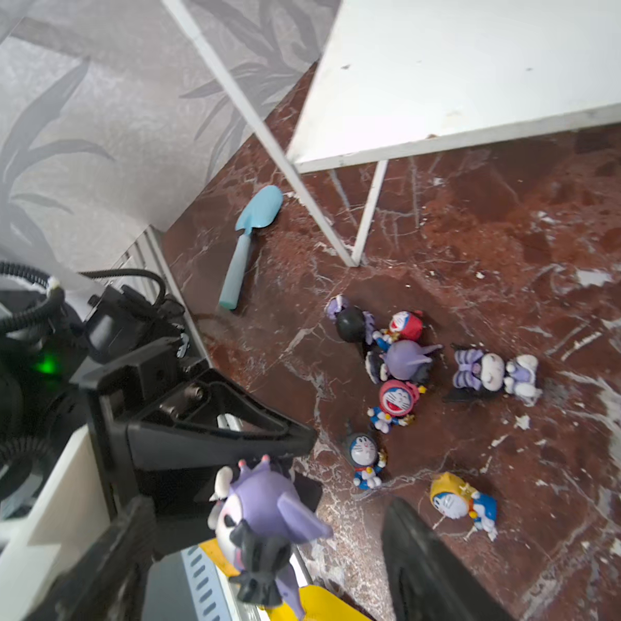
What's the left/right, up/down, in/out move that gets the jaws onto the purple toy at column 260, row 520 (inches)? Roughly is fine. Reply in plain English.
The move is 0 inches right, 1 inch down and 1 inch forward.
